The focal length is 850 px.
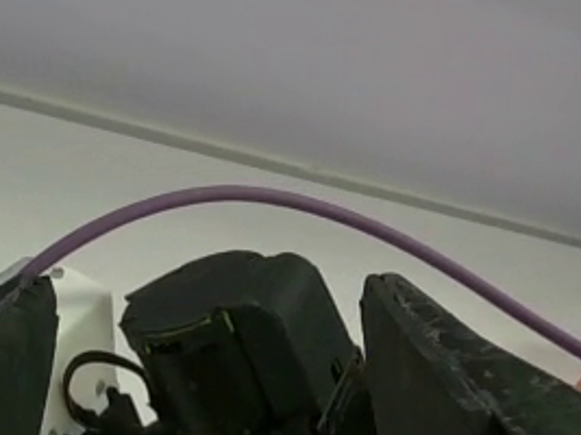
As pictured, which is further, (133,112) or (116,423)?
(133,112)

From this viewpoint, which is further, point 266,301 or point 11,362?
point 266,301

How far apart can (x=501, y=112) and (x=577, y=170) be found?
0.459ft

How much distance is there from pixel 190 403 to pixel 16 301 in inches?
6.75

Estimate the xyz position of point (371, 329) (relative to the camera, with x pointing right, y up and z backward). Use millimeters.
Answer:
(13, -18, -142)

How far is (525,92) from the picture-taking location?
86.3 centimetres

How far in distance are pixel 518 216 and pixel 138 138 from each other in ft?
1.49

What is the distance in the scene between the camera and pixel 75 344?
34.7 cm

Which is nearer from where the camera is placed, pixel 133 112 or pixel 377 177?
pixel 133 112

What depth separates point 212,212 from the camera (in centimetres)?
72.1

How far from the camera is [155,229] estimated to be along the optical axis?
673mm

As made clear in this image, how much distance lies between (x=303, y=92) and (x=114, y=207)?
241mm

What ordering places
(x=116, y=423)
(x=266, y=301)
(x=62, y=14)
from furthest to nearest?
(x=62, y=14)
(x=116, y=423)
(x=266, y=301)

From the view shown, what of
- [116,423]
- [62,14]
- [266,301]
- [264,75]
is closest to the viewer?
[266,301]

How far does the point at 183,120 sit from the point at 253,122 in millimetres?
68

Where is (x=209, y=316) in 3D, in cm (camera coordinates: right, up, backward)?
(-2.6, -3.2, -27.5)

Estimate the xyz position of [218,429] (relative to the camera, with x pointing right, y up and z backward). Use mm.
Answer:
(-25, -72, -292)

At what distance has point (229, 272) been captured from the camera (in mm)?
300

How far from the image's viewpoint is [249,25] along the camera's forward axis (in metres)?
0.76

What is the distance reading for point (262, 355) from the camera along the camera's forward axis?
0.28 meters

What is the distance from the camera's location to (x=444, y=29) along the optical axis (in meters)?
0.80

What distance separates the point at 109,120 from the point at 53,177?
0.14 meters

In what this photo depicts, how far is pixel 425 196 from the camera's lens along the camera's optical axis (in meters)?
0.94
